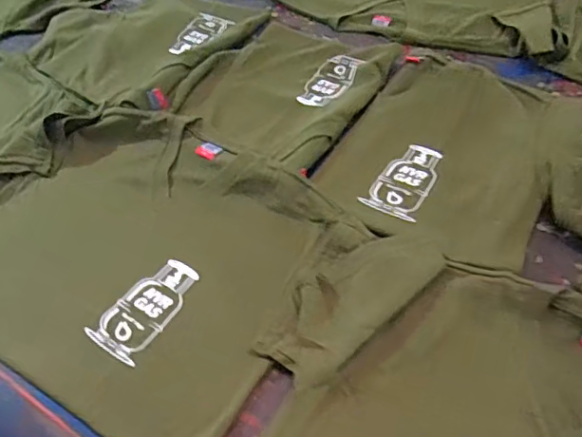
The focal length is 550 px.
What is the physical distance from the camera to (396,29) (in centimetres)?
91.4

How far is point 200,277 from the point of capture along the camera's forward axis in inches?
24.80

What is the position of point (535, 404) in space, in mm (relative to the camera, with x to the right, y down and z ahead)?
(224, 170, 500)

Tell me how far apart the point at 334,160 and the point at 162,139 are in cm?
24.0

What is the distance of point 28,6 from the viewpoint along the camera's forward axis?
1.028 m

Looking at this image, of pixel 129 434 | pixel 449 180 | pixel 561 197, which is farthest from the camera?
pixel 449 180

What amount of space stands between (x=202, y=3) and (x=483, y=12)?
506 mm

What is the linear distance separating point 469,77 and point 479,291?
363 millimetres

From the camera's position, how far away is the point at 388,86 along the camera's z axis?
798mm

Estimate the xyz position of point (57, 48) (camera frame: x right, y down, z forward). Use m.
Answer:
(-0.399, -0.289, 0.931)

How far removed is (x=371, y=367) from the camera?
1.762 feet

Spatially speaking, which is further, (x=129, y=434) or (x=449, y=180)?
(x=449, y=180)

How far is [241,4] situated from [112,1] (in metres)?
0.254

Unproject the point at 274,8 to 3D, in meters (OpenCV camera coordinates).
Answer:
(-0.030, -0.387, 1.005)

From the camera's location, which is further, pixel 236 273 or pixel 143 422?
pixel 236 273

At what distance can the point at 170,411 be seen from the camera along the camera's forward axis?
1.722 ft

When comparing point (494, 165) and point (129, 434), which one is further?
point (494, 165)

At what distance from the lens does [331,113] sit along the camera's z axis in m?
0.778

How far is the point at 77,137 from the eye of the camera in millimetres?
768

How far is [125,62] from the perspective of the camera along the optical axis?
0.889 meters

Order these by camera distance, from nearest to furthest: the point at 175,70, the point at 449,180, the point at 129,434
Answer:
the point at 129,434 < the point at 449,180 < the point at 175,70

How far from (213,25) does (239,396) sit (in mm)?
676

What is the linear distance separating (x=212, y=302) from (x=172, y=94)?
0.352 meters
